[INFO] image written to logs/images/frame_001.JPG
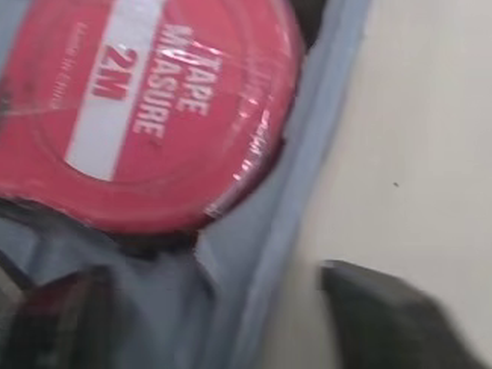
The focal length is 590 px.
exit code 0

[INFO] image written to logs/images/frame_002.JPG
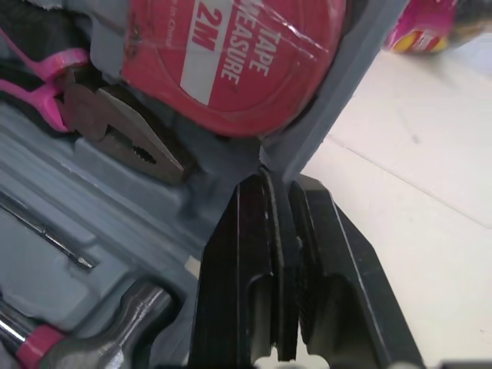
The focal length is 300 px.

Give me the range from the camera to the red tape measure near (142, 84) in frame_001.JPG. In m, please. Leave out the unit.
0.109
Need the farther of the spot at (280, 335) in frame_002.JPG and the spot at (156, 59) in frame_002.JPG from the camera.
spot at (156, 59) in frame_002.JPG
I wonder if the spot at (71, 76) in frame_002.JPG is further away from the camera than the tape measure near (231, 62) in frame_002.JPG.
yep
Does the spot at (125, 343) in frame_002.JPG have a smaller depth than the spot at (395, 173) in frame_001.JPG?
yep
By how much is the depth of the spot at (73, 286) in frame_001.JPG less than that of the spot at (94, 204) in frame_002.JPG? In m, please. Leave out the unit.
0.047
